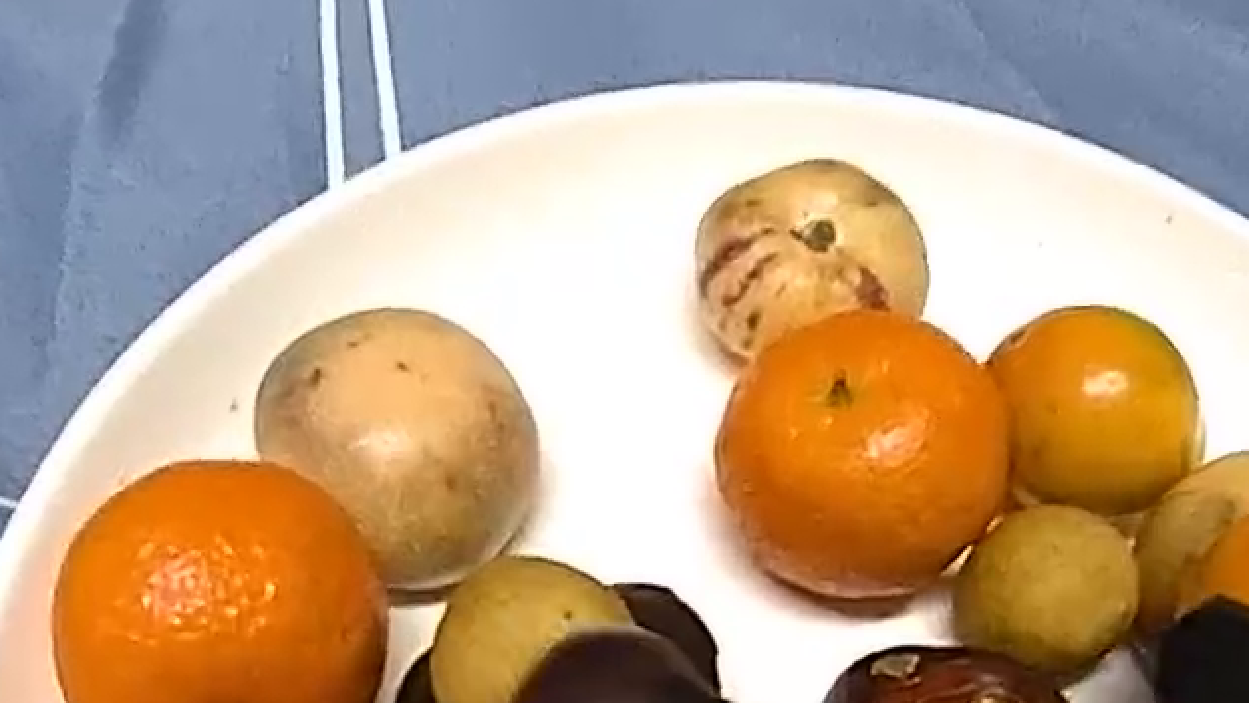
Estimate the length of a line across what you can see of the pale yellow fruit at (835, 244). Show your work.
Actual size ≈ 4.0 cm
Endpoints: (696, 281), (916, 223)
Apparent size = √((916 - 696)² + (281 - 223)²) = 228 px
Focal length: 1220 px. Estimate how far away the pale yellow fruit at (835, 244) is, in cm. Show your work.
Depth = focal length × actual size / apparent size = 1220 × 4.0 / 228 = 21.4 cm
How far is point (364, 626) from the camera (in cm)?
15.2
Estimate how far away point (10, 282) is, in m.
0.231
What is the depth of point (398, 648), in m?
0.179
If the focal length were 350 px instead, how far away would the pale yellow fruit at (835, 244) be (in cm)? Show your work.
Depth = focal length × actual size / apparent size = 350 × 4.0 / 228 = 6.1 cm
